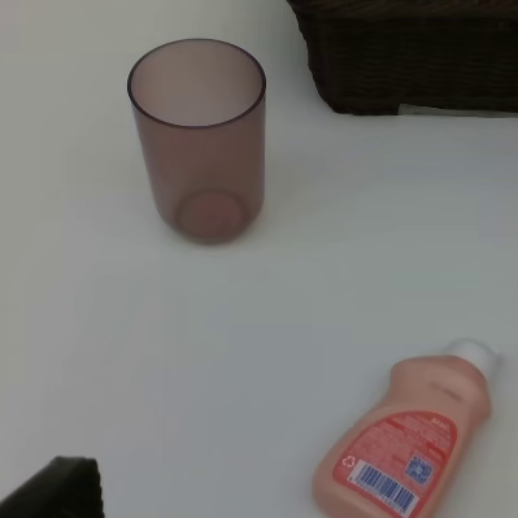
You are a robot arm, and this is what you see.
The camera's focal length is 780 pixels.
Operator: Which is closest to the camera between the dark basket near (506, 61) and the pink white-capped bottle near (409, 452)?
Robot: pink white-capped bottle
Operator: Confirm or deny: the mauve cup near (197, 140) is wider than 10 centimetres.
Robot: no
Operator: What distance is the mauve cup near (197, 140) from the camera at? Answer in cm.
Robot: 38.5
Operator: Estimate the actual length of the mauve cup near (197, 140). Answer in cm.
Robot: 11.1
